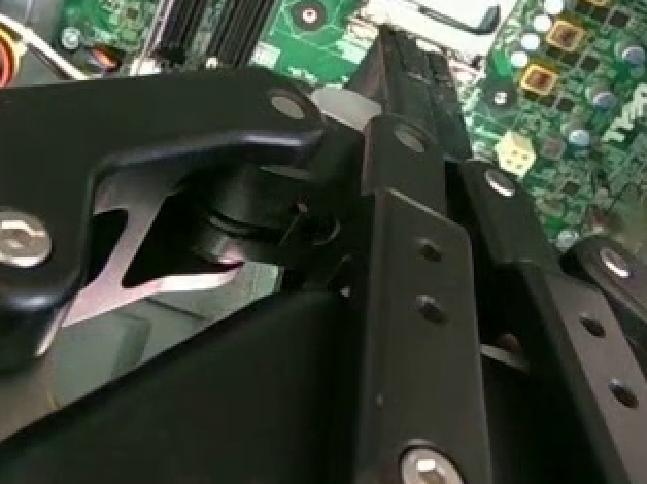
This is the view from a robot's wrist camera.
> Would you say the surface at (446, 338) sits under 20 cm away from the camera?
Yes
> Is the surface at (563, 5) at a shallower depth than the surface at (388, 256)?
No
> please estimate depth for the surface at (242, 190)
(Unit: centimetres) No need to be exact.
Roughly 11 cm.
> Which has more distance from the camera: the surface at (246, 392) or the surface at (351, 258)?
The surface at (351, 258) is further away.
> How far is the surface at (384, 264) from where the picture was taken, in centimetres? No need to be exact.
Roughly 9 cm.
